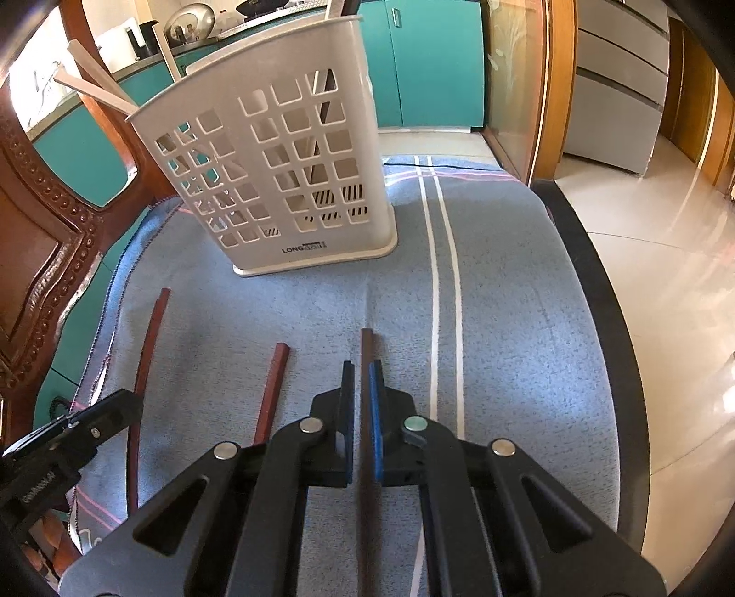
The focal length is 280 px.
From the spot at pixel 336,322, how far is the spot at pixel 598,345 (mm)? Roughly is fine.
~155 mm.
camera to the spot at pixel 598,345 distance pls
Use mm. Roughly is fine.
~112 mm.
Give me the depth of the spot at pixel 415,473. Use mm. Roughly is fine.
~64 mm.
